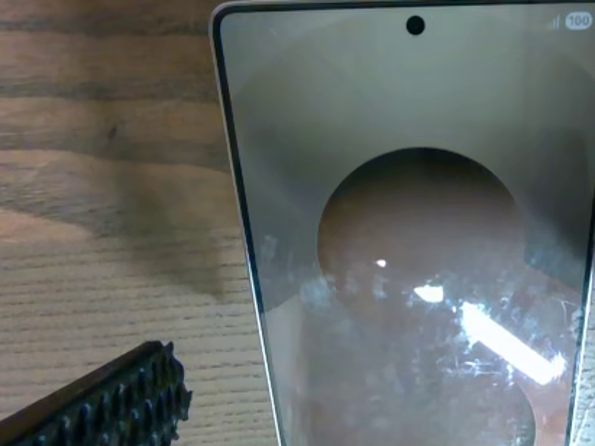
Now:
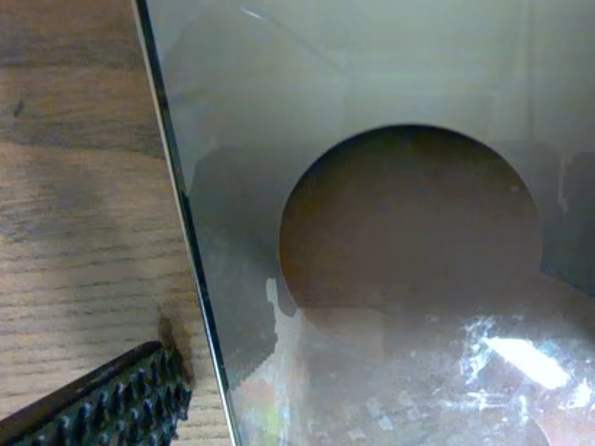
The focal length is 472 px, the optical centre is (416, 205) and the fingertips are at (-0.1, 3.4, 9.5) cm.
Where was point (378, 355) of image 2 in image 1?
[393, 331]
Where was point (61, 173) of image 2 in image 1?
[142, 182]
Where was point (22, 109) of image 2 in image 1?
[115, 132]
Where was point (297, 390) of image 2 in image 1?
[327, 360]
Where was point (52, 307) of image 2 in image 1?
[127, 291]
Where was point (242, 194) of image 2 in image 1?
[291, 201]
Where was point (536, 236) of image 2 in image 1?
[520, 235]
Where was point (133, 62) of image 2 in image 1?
[204, 97]
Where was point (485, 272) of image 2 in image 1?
[479, 264]
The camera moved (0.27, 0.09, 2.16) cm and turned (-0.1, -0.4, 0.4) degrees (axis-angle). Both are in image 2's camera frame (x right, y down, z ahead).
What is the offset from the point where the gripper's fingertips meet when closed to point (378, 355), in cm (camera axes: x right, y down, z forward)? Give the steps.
Match in image 1: (393, 331)
Lens distortion: small
With the camera's turn undone = (393, 331) rotated by (0.1, 0.4, -0.4) degrees = (397, 330)
Shift in y = 330 − 355 = -25 px
Pixels from centre = 330 − 205 = 125 px
Depth = (focal length × move down − pixels from centre × move ahead) ÷ shift = (472 × 0.09 − 125 × 2.16) ÷ (-25) = (42.48 − 270) ÷ (-25) = -227.52 ÷ (-25) = 9.1 cm
Right of the camera = (x − centre x) × depth ÷ focal length = (378 − 416) × 9.1 ÷ 472 = -0.7 cm
Down from the camera = (y − centre y) × depth ÷ focal length = (355 − 205) × 9.1 ÷ 472 = 2.9 cm
From the fingertips = (right, down, depth) − fingertips = (-0.7, 2.9, 9.1) − (-0.1, 3.4, 9.5) = (-0.6, -0.5, -0.4) cm
Is that point where the fingertips would close? yes
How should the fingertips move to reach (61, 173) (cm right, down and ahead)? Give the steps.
Match in image 1: (142, 182)
Lens distortion: small
With the camera's turn undone = (142, 182) rotated by (0.1, 0.4, -0.4) degrees = (146, 183)
Shift in x = 146 − 61 = 85 px
Pixels from centre = 146 − 416 = -270 px
Depth = (focal length × move right − pixels from centre × move ahead) ÷ shift = (472 × 0.27 − (-270) × 2.16) ÷ 85 = (127.44 − (-583.2)) ÷ 85 = 710.64 ÷ 85 = 8.4 cm
Right of the camera = (x − centre x) × depth ÷ focal length = (61 − 416) × 8.4 ÷ 472 = -6.3 cm
Down from the camera = (y − centre y) × depth ÷ focal length = (173 − 205) × 8.4 ÷ 472 = -0.6 cm
From the fingertips = (right, down, depth) − fingertips = (-6.3, -0.6, 8.4) − (-0.1, 3.4, 9.5) = (-6.2, -4.0, -1.1) cm
Is that point where the fingertips would close? no
